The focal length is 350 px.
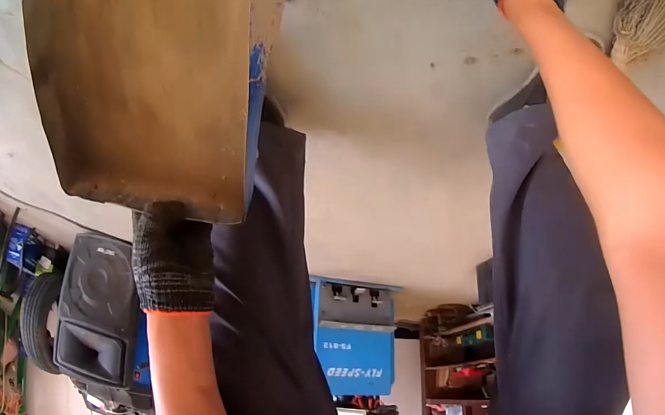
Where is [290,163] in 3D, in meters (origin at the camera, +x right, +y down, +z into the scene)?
(-0.067, -0.068, 0.540)

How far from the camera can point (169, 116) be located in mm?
296

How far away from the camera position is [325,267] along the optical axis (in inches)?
55.58

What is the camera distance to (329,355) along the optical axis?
1.397m

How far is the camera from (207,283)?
31.9cm

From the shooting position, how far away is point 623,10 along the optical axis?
30.5 cm

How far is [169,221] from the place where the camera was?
30.6 cm

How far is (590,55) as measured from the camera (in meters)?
0.201

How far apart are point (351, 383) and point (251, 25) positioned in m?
1.487

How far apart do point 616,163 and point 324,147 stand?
582 millimetres

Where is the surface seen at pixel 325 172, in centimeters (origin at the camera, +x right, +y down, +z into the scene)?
(-1.7, -7.9, 78.6)

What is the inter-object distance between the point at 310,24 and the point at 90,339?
1.502m

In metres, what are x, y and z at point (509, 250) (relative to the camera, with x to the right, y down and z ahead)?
(0.231, 0.059, 0.415)

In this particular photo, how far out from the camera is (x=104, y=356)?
1134mm

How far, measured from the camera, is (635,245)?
154mm

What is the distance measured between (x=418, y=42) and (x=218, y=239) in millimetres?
398
